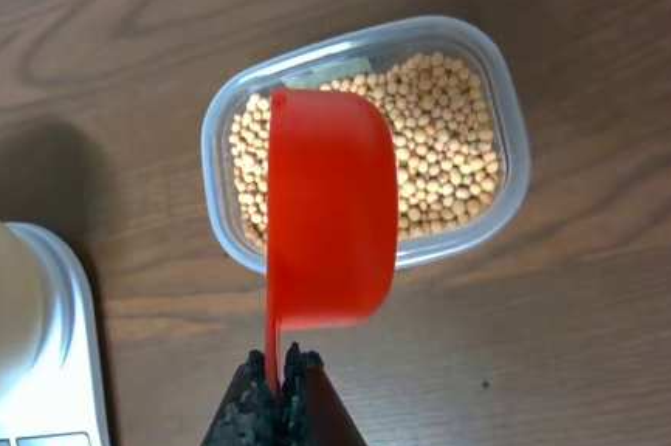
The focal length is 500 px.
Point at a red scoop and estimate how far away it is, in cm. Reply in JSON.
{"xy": [333, 166], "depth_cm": 9.9}
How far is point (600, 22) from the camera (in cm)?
27.9
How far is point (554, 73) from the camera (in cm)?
28.5
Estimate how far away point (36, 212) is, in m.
0.41
